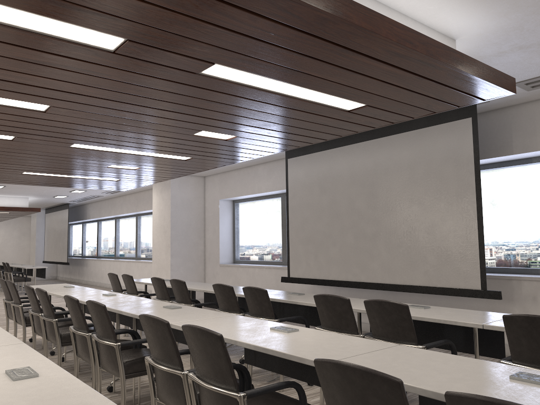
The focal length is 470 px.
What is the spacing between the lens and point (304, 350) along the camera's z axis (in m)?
2.41

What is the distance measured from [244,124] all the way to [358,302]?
198cm

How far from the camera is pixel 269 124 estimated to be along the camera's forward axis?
4.43 m

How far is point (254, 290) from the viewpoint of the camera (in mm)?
4401

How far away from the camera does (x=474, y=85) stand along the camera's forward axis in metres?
3.41

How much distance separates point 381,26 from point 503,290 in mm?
4181

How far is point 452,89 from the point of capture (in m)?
3.49

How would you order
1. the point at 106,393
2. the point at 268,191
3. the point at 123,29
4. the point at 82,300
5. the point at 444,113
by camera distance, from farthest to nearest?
the point at 268,191 → the point at 444,113 → the point at 82,300 → the point at 106,393 → the point at 123,29

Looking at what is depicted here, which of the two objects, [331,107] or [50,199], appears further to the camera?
[50,199]

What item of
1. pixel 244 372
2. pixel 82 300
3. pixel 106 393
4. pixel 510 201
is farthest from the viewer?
pixel 510 201

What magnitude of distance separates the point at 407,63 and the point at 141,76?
5.69 ft

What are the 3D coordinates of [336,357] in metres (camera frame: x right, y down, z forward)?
(0.32, 0.75, 2.27)

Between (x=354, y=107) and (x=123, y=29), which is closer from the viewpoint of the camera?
(x=123, y=29)

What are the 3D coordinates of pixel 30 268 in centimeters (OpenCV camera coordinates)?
(-682, 186, 1331)

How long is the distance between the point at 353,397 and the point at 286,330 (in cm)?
138

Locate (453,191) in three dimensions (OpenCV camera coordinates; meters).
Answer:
(2.12, -0.13, 5.40)

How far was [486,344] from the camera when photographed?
3.63m

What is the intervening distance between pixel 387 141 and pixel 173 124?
303 centimetres

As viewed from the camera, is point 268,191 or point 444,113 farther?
point 268,191

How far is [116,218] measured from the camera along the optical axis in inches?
628

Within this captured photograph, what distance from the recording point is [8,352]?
249 cm

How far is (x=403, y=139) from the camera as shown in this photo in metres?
5.96

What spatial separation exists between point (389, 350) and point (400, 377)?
496 mm
